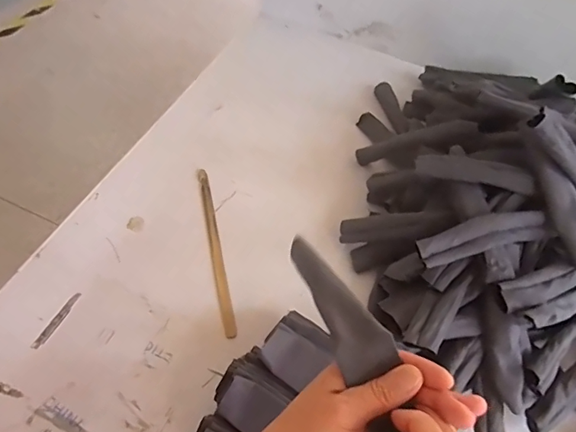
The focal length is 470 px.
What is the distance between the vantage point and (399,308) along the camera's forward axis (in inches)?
21.90

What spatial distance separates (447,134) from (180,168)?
389 mm

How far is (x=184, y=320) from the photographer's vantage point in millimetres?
581

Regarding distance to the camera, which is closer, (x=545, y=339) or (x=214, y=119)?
(x=545, y=339)

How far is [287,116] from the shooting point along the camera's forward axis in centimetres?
81.6

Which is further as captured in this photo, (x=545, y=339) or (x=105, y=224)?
(x=105, y=224)

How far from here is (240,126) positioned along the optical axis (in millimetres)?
782

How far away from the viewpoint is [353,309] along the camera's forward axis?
354 mm

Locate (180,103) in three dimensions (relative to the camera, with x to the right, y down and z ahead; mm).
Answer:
(-183, -191, 795)

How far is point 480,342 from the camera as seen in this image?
543 millimetres

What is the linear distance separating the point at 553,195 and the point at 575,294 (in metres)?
0.142

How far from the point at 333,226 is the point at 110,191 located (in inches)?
13.14

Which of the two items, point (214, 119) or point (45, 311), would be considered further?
point (214, 119)

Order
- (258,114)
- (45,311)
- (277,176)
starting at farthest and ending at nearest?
(258,114) > (277,176) > (45,311)

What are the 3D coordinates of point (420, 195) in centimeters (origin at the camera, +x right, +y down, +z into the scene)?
(17.4, -2.7, 63.2)

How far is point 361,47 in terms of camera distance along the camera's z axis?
931 mm

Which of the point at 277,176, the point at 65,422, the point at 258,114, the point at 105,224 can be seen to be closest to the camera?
the point at 65,422

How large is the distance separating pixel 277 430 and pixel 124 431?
0.263m

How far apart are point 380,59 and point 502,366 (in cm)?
60.4

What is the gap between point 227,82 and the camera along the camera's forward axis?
2.738 ft

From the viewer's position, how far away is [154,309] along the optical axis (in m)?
0.583

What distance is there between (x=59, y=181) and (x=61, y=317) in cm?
148.5

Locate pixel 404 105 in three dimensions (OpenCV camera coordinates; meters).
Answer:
(0.207, -0.196, 0.850)
